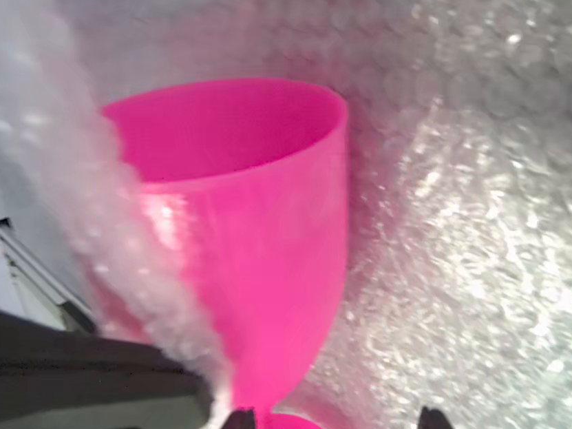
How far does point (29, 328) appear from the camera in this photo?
10.6cm

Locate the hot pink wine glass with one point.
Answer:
[261,233]

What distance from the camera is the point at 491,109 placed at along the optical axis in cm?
11.8

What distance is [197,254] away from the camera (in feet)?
0.324

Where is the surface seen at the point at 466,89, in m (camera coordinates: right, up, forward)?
(0.050, 0.032, 0.121)

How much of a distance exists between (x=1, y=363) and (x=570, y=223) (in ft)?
0.434

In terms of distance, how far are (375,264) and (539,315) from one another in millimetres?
59

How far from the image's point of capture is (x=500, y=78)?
0.372 ft

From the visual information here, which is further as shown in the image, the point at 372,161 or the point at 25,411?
the point at 372,161

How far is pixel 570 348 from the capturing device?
12.7cm

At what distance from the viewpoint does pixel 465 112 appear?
0.124 m

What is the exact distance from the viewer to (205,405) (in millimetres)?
111

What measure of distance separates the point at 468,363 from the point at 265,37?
0.426 ft

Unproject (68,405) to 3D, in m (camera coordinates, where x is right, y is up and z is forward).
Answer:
(-0.042, -0.035, 0.099)

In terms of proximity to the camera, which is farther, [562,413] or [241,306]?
[562,413]

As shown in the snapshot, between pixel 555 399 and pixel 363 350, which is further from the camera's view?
pixel 363 350

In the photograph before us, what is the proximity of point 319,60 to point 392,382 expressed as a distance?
4.75 inches

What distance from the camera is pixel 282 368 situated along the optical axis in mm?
117
